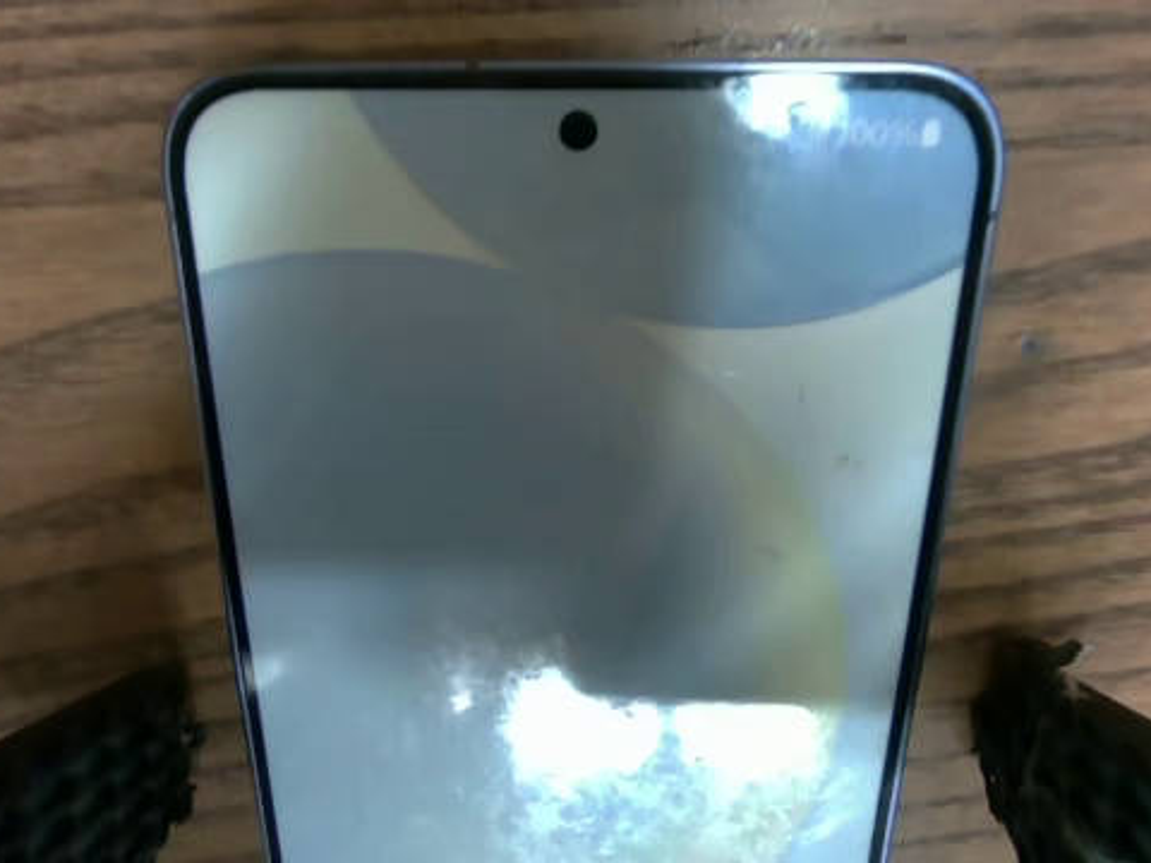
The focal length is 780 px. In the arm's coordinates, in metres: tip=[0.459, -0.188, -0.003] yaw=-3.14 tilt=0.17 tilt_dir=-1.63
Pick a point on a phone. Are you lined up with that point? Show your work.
Phone: pixel (586, 288)
Where the gripper would land: (555, 709)
Error right in the picture ≈ 0.003 m
Error up in the picture ≈ 0.051 m
Picture right, in the arm's axes = (cos(yaw), sin(yaw)) = (cos(-3.14), sin(-3.14)) = (-1.000, -0.002)
Picture up, in the arm's axes = (-sin(yaw), cos(yaw)) = (0.002, -1.000)
Move = error right × picture right + error up × picture up = 0.003 × (-1.000, -0.002) + 0.051 × (0.002, -1.000) = (-0.003, -0.051) m
New position = tip + move = (0.459, -0.188) + (-0.003, -0.051) = (0.456, -0.239) m
Distance to move = √((-0.003)² + (-0.051)²) = 0.051 m
Lined up (within 0.02 m)? 0.051 ≥ 0.02, so no
